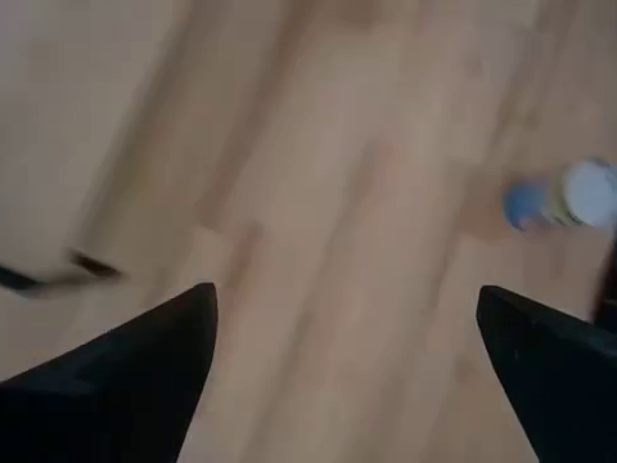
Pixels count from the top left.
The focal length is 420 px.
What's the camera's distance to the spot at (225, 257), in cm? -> 43.0 centimetres
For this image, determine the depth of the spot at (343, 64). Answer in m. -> 0.462 metres
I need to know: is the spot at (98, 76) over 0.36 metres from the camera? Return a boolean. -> false
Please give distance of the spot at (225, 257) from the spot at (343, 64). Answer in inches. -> 9.8 inches
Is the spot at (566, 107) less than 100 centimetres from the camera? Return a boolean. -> true
